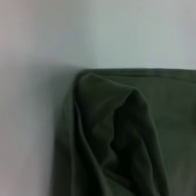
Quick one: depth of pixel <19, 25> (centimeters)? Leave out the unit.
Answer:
25.5
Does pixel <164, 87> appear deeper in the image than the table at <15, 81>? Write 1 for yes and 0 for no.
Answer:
1
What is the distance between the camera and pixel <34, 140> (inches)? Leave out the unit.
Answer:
9.9
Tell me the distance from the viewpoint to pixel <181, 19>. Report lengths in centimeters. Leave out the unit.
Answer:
47.2
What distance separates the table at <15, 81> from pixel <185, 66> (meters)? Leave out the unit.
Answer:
0.331
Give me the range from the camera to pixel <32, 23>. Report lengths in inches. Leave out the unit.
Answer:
10.4
